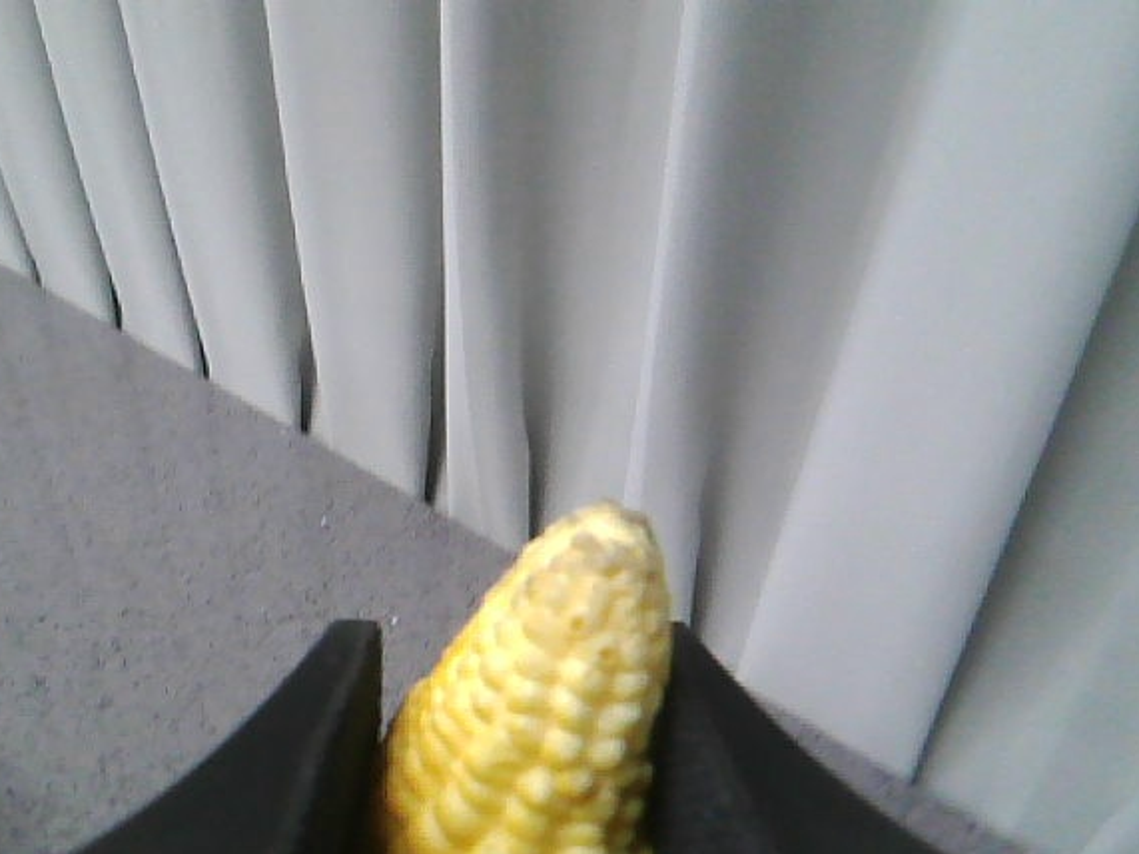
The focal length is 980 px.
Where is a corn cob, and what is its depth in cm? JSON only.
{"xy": [509, 849], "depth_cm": 9.4}
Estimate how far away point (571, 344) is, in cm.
55.3
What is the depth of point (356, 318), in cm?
61.5
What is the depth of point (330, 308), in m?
0.62
